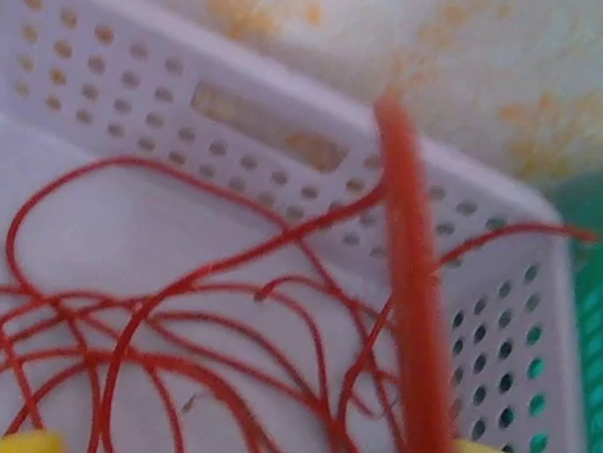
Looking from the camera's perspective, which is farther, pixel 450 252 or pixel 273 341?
pixel 450 252

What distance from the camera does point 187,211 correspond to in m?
0.27

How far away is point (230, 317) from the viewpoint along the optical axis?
0.26 m

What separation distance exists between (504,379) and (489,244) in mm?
59

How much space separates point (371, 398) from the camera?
0.27 metres

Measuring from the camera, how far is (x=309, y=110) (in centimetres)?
24.1

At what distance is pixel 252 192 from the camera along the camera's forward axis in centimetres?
27.5

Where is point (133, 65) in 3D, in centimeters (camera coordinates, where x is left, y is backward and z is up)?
(6.6, -24.1, 6.3)

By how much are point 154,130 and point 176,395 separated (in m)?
0.11

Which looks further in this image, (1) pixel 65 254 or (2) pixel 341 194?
(2) pixel 341 194

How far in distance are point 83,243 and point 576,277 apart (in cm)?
19.7

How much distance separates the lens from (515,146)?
11.13 inches

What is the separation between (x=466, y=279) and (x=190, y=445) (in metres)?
0.15

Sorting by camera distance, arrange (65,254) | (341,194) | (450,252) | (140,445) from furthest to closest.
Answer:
(450,252) → (341,194) → (65,254) → (140,445)

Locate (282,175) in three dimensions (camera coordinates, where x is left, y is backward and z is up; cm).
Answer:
(0.8, -26.4, 2.2)

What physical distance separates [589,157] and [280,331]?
0.15 m

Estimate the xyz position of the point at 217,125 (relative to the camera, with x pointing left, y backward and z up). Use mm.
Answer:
(35, -256, 41)

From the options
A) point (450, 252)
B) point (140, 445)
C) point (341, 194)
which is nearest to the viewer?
point (140, 445)

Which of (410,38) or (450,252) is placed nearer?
(410,38)

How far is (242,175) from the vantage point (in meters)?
0.27

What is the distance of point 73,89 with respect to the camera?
0.25 metres

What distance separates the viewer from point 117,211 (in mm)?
261

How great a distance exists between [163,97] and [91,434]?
0.13m
